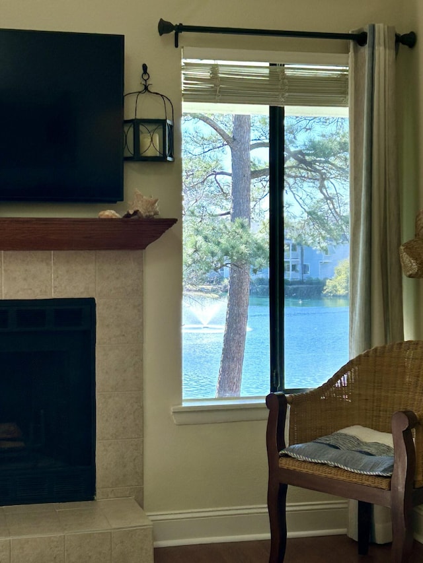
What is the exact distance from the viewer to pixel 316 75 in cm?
336

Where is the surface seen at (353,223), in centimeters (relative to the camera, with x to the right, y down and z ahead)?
(66, -27, 328)

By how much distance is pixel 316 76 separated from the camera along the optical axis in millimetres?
3361

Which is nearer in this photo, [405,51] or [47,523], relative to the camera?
[47,523]

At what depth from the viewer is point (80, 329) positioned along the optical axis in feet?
10.3

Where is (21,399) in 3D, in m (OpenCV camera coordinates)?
(-0.84, 0.53, 3.14)

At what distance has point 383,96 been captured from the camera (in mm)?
3236

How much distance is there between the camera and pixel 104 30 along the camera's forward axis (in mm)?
3172

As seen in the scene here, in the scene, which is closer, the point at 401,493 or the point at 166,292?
the point at 401,493

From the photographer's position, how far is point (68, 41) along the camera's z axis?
3.04m

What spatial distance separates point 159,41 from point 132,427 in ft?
5.76

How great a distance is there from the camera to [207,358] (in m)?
3.34

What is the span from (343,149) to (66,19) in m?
1.43

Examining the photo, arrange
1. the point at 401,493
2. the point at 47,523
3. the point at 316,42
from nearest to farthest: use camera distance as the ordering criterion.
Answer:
the point at 401,493
the point at 47,523
the point at 316,42

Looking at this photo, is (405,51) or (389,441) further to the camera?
(405,51)

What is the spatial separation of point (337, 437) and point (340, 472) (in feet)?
0.88

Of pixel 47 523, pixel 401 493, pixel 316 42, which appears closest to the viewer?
pixel 401 493

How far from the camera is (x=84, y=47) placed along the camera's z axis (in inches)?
120

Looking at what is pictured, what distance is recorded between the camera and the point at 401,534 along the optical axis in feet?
7.67

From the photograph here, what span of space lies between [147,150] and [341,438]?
4.89ft

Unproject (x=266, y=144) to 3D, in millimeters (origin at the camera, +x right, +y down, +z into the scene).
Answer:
(262, -661, 3398)

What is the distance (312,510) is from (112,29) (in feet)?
7.91

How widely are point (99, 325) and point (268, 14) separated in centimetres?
166
